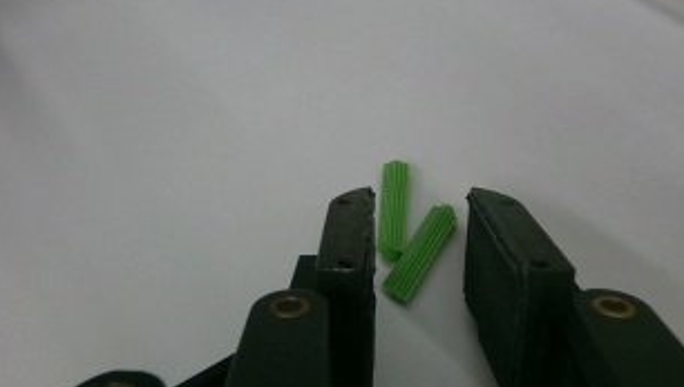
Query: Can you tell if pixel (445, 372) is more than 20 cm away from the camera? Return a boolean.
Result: False
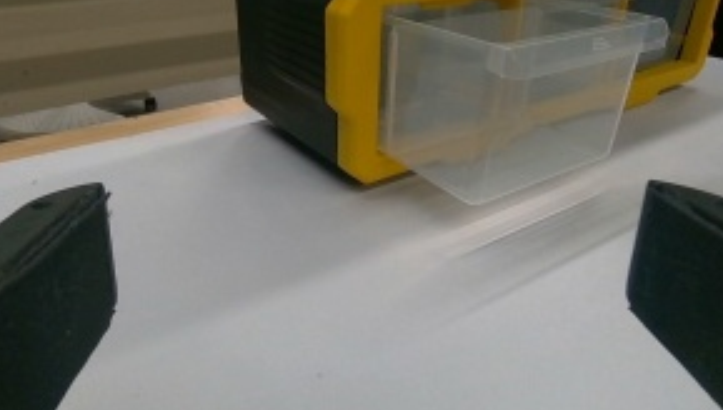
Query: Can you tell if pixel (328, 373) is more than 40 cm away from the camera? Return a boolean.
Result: False
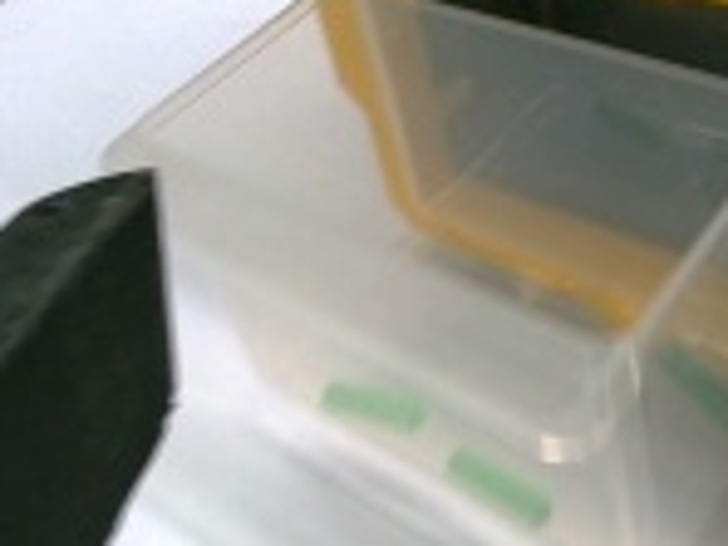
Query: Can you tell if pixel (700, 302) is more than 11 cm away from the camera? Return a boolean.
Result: True
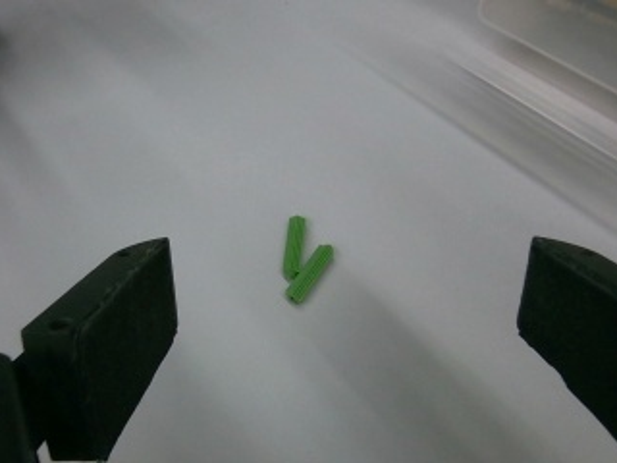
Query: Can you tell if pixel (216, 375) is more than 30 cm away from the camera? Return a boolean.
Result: False
